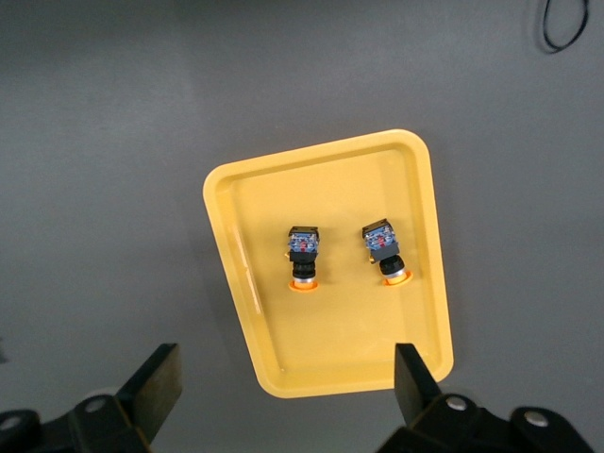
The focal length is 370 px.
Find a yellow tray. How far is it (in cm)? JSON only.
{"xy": [322, 342], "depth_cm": 51.3}
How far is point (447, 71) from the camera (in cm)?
39.9
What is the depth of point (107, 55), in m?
0.437
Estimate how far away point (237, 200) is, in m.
0.465
